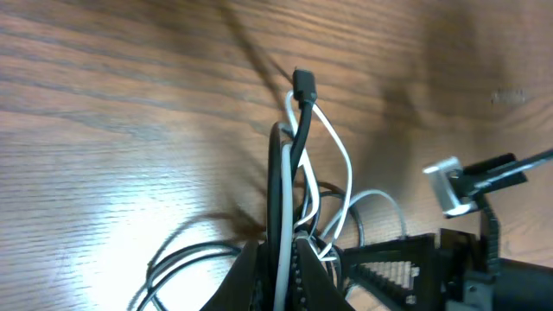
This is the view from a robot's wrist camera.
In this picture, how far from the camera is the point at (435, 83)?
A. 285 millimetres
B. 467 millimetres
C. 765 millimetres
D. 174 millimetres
A
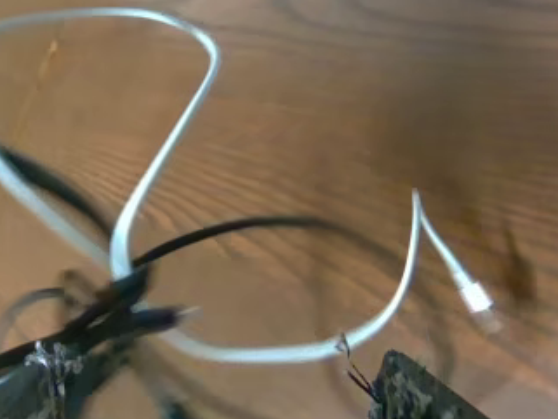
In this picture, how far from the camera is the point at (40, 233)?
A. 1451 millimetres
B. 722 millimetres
B
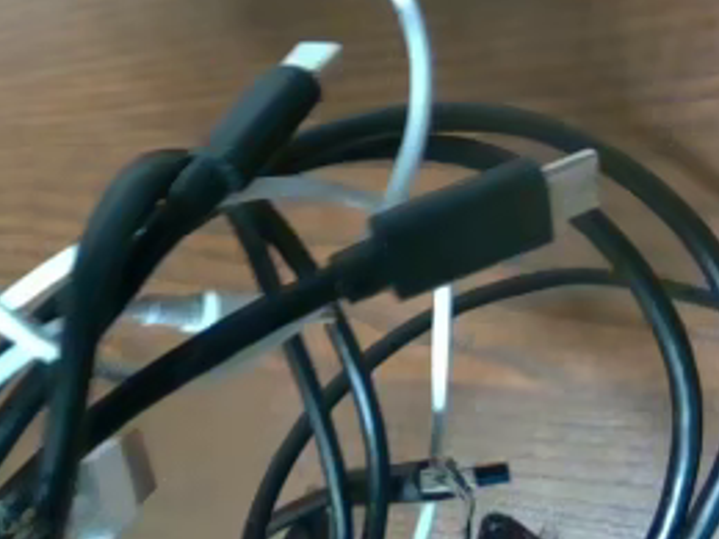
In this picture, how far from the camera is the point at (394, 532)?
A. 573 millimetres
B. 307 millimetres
B
